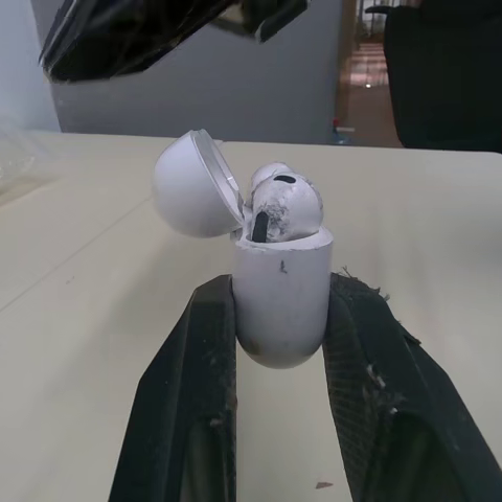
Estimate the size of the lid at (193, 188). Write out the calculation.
Physical span ≈ 2.1 cm
Edge pixels: (171, 144), (217, 236)
Apparent span = √((217 − 171)² + (236 − 144)²) = 103 px
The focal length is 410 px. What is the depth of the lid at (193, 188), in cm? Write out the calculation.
Depth = focal length × physical span ÷ apparent span = 410 × 2.1 ÷ 103 = 8.4 cm
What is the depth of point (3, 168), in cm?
51.9
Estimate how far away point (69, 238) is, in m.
0.381
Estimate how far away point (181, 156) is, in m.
0.083
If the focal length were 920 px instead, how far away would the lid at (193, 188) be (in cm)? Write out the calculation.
Depth = focal length × physical span ÷ apparent span = 920 × 2.1 ÷ 103 = 18.8 cm
